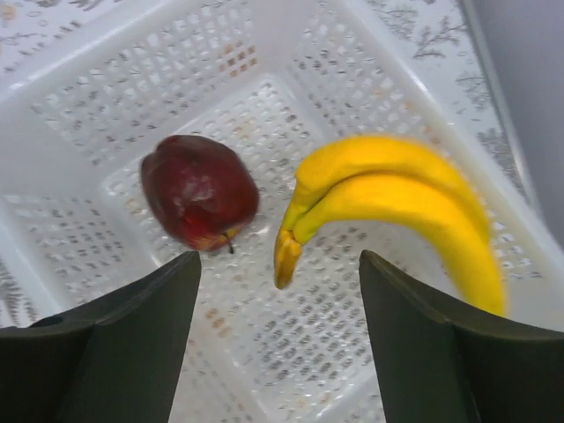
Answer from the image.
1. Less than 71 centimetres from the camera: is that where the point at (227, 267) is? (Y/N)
Y
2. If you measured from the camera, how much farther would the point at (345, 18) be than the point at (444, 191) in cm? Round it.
5 centimetres
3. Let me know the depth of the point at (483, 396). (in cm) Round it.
6 centimetres
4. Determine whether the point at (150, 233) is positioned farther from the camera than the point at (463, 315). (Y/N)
Y
